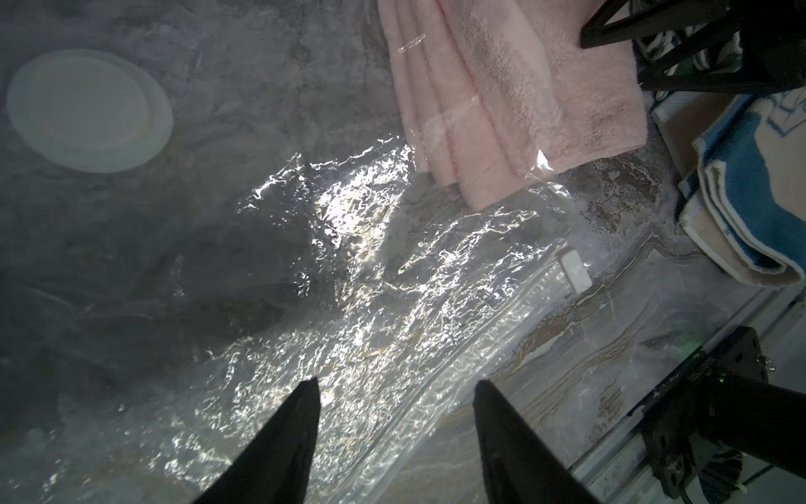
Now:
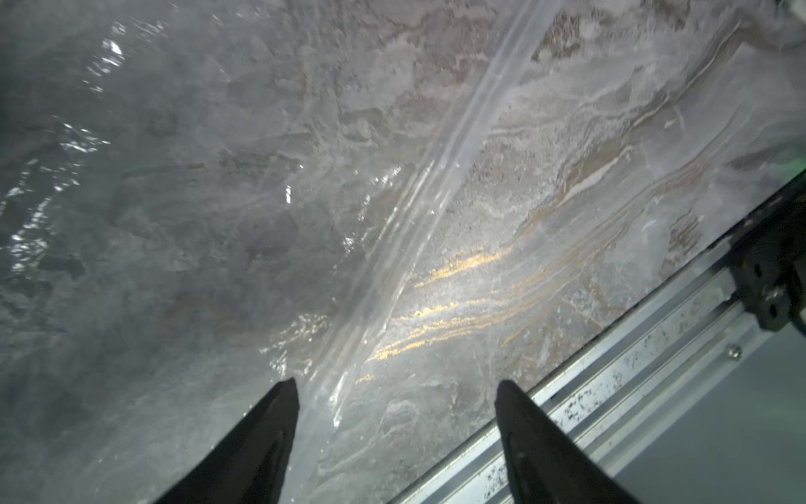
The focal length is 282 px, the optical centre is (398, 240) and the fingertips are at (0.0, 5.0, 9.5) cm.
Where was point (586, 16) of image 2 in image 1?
[547, 213]
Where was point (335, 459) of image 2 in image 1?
out of view
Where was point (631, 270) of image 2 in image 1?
[568, 434]
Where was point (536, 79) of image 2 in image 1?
[506, 259]
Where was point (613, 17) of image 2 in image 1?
[567, 216]
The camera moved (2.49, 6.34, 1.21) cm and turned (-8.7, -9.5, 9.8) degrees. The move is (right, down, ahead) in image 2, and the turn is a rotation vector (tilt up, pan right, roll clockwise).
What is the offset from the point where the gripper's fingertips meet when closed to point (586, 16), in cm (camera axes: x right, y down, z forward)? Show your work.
Match in image 1: (547, 213)
Lens distortion: small, but non-square pixels can throw off triangulation
Estimated depth ≈ 18.9 cm
Right of the camera ≈ 12.7 cm
Down from the camera ≈ -14.1 cm
Offset = (right, down, depth) - fingertips = (12.7, -14.1, 18.9) - (0.0, 5.0, 9.5) = (12.7, -19.1, 9.4) cm
If I closed now, would that point be between the fingertips? no
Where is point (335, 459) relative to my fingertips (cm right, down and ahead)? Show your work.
Match in image 1: out of view, so can't triangulate
Estimated depth ≈ 17.2 cm
Right of the camera ≈ -3.8 cm
Down from the camera ≈ 12.5 cm
Offset = (right, down, depth) - fingertips = (-3.8, 12.5, 17.2) - (0.0, 5.0, 9.5) = (-3.8, 7.5, 7.7) cm
If I closed now, would that point be between the fingertips? no
